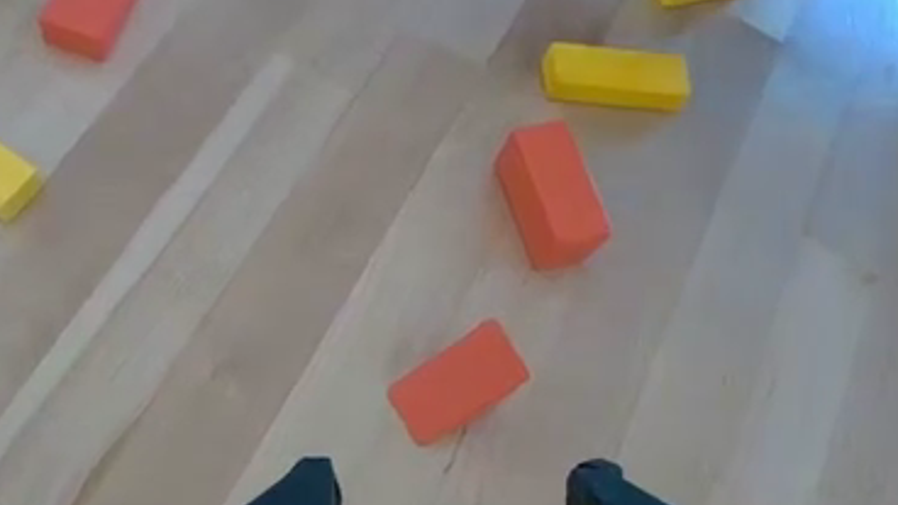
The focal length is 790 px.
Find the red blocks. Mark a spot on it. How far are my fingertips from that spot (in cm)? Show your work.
Where the fingertips would meet: pixel (448, 503), depth: about 11.0 cm
Red blocks: pixel (455, 381), depth: about 33.2 cm
Forward = object depth - fingertip depth = 33.2 - 11.0 = 22.2 cm
Right of the fingertips: about 2.3 cm
Down from the fingertips: about -1.2 cm
Distance = sqrt(forward^2 + right^2 + down^2) = sqrt(22.2^2 + 2.3^2 + (-1.2)^2) = 22.4 cm
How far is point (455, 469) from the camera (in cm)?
34.0
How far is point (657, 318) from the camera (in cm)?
38.5
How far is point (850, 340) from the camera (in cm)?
40.2
